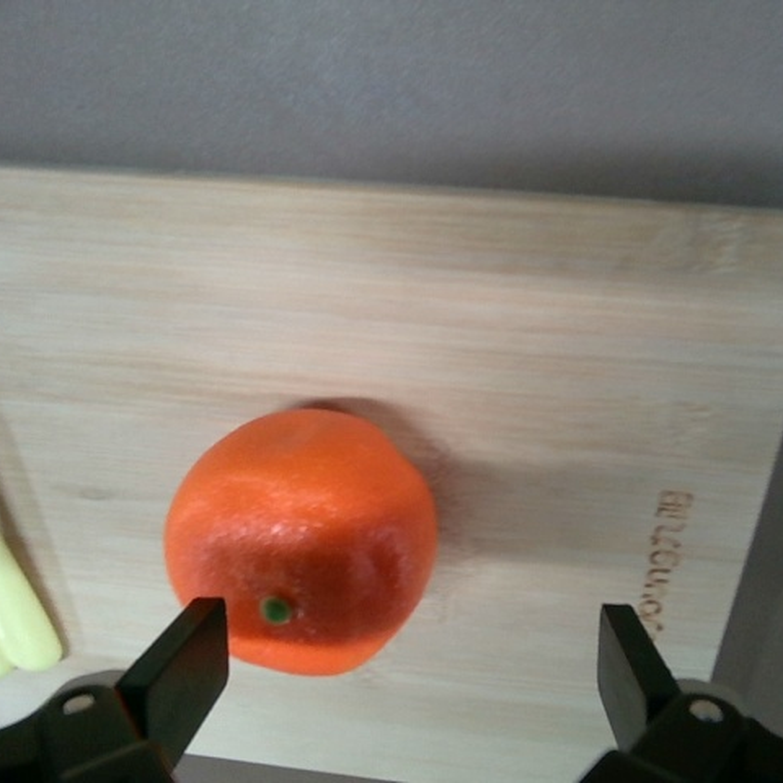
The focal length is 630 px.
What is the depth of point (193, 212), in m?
0.177
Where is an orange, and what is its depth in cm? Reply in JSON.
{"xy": [302, 521], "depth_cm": 15.3}
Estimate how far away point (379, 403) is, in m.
0.195
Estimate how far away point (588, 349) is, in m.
0.182
